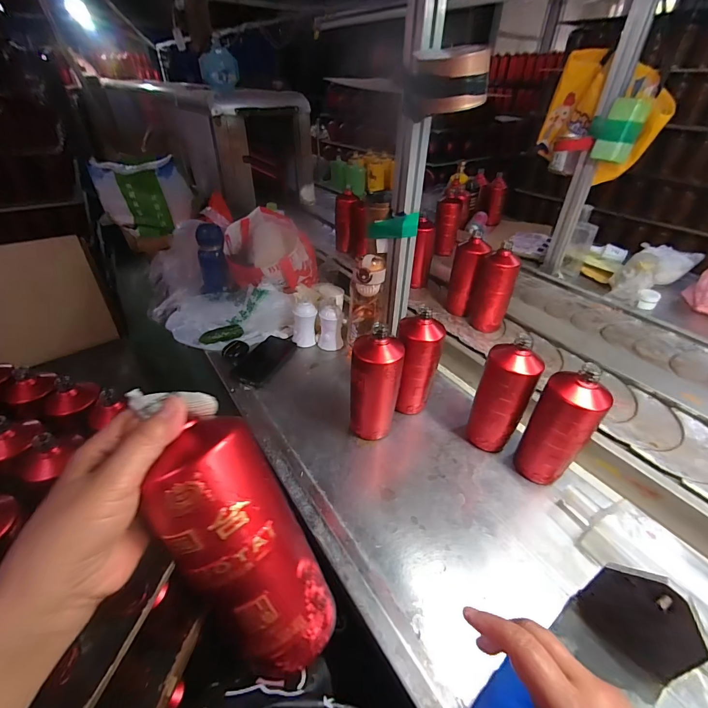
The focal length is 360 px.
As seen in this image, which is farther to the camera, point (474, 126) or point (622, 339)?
point (474, 126)

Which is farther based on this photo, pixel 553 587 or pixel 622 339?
pixel 622 339

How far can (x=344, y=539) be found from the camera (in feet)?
1.616

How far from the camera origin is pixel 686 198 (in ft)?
5.137

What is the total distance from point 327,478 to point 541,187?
83.29 inches

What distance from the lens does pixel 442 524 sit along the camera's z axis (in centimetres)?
52.3

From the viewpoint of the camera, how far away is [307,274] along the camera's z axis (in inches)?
37.80

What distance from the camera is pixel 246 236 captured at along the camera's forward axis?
3.370 feet

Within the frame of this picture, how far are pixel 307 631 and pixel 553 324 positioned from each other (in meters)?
0.915

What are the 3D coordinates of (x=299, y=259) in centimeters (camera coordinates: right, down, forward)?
(-13.7, -23.8, 90.8)

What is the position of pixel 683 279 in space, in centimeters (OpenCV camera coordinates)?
(107.3, -24.2, 117.6)

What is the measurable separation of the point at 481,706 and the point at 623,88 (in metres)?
1.242

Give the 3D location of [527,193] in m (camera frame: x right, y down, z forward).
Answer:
(1.012, -0.936, 2.103)

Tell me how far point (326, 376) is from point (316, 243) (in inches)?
29.55

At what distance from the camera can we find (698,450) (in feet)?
2.026

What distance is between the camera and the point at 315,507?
525 mm

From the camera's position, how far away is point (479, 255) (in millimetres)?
853

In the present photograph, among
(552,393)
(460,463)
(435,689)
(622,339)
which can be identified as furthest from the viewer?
(622,339)

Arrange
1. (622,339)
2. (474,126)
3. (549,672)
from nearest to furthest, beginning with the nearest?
(549,672) < (622,339) < (474,126)

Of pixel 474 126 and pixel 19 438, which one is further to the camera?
pixel 474 126

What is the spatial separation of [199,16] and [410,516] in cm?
156.4

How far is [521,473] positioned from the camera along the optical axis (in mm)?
603

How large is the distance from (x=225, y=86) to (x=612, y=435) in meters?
1.795
